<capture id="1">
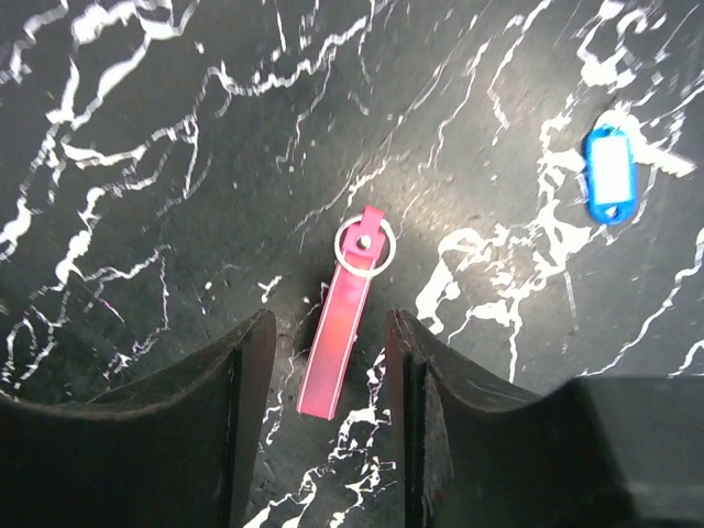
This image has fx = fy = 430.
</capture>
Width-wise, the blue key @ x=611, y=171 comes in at 2.4 cm.
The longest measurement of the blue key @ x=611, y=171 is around 5.0 cm.
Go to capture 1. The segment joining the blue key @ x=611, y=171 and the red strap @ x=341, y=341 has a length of 15.4 cm.
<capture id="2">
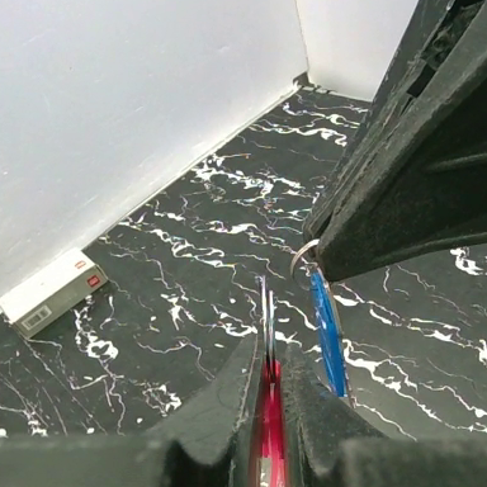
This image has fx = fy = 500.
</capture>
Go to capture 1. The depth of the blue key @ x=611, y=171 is 20.8 cm.
